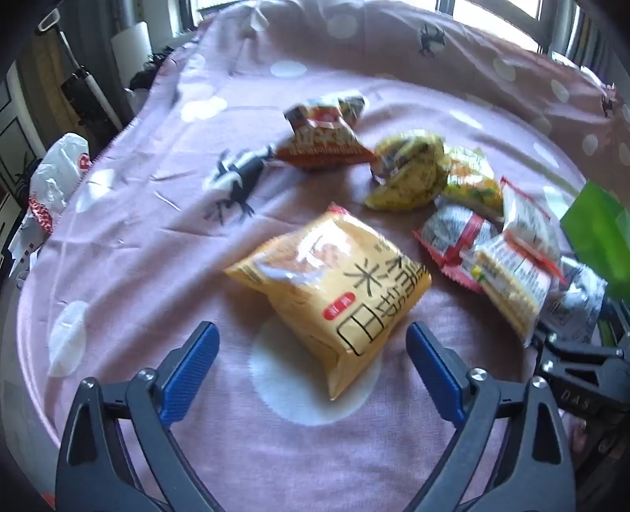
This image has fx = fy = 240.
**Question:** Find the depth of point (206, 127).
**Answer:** 0.23 meters

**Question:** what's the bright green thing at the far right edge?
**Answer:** a plain green packet or sheet

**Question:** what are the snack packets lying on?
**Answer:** They're lying on a pinkish-purple cloth with white dots.

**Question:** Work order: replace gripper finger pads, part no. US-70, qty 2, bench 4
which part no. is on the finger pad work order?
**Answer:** The part number is US-70.

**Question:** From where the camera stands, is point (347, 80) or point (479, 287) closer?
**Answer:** Point (479, 287)

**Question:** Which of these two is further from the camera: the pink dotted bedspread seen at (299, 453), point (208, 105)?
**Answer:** Point (208, 105)

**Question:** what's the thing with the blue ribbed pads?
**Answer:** gripper jaws

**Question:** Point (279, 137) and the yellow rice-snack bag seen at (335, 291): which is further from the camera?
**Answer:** Point (279, 137)

